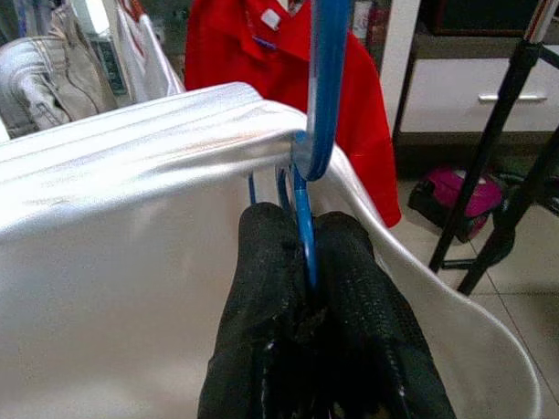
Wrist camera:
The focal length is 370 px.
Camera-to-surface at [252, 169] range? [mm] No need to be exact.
around 104 mm
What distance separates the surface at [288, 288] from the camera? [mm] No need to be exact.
around 63 mm
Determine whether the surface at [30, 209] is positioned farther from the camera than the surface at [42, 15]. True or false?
false
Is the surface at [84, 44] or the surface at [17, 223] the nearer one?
the surface at [17, 223]
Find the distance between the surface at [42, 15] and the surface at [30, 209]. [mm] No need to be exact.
around 501 mm
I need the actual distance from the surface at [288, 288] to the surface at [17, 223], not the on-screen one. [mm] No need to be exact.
around 86 mm
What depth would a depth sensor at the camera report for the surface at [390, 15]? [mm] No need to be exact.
around 858 mm
